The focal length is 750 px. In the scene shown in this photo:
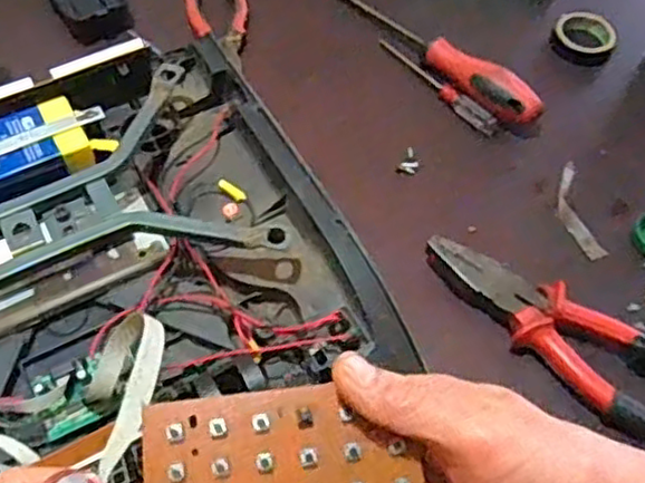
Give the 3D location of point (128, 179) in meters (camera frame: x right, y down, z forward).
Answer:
(-0.128, -0.042, 0.493)

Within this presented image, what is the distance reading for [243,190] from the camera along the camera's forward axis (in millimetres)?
468

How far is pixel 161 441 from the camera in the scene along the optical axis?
12.22 inches

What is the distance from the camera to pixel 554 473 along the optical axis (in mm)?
283

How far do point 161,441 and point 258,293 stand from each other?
0.15 meters

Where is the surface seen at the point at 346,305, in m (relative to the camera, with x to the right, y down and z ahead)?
(0.013, 0.035, 0.424)

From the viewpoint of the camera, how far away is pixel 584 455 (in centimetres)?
29.4

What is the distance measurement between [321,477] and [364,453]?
2.0 centimetres

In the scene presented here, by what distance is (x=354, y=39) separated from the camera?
1.991 feet

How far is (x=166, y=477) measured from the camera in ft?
1.00

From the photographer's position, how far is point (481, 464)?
0.931ft

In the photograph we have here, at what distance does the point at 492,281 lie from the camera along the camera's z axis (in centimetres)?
46.9

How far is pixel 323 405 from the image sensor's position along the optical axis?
1.040ft

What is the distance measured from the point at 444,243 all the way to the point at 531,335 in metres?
0.08

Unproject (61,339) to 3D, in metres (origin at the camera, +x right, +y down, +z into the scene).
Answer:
(-0.152, 0.057, 0.438)

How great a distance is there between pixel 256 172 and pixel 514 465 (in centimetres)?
25.7

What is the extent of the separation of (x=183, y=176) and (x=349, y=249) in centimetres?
12.6
